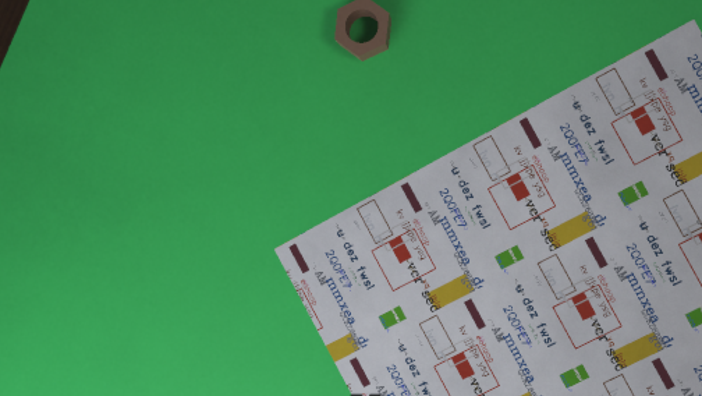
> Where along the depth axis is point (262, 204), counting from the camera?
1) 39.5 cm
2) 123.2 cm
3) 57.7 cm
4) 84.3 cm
1
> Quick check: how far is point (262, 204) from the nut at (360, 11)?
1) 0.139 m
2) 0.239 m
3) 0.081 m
1
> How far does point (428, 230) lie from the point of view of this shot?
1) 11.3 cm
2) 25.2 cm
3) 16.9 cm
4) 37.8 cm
4
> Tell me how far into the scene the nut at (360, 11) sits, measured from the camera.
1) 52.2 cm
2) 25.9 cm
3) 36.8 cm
3
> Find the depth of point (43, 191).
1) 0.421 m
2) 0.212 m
1
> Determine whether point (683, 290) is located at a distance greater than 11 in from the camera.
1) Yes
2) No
1
